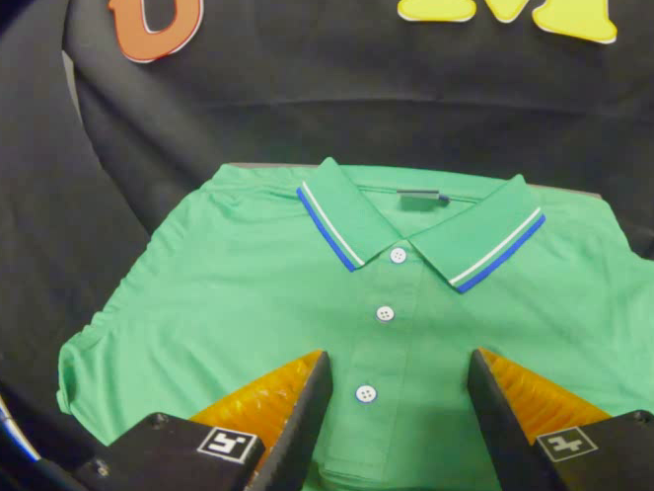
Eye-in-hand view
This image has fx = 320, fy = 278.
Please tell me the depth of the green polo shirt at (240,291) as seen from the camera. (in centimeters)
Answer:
22.0cm
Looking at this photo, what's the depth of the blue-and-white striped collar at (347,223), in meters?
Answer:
0.240m
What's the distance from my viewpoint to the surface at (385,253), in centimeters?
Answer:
21.8cm
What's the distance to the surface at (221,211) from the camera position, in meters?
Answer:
0.290m
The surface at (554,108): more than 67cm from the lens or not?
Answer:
no
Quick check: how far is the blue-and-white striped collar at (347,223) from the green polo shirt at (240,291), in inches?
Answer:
3.8in
